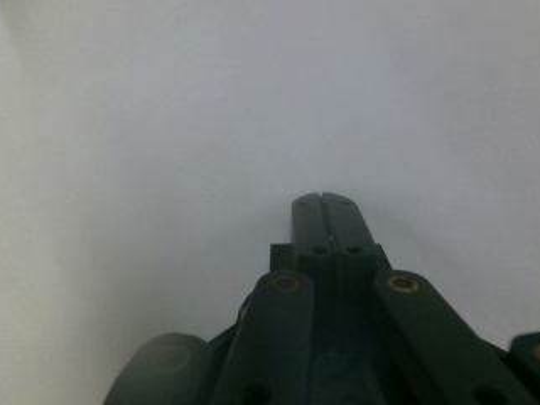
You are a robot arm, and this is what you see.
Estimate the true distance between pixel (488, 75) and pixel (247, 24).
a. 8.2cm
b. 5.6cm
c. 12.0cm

a

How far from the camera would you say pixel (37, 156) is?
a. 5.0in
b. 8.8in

a

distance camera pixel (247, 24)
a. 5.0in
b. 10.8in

a

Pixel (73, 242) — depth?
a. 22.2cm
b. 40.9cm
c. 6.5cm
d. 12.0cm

d

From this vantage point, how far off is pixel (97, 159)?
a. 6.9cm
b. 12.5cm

b

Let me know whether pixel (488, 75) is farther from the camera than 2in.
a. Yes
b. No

a

